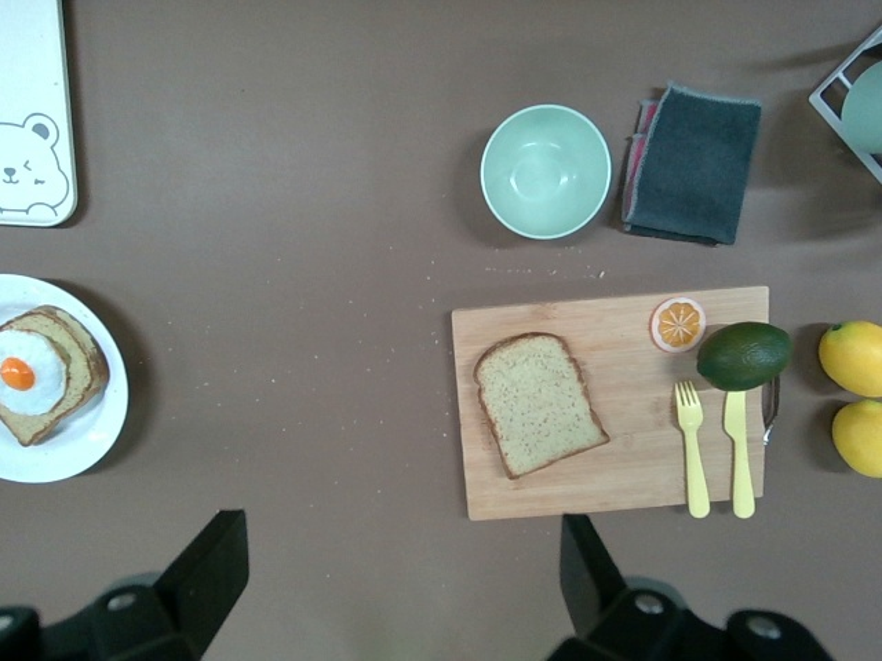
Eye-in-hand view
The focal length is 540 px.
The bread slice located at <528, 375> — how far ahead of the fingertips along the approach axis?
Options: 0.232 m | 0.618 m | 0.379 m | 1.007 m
0.379 m
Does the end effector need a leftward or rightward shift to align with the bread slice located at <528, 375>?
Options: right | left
right
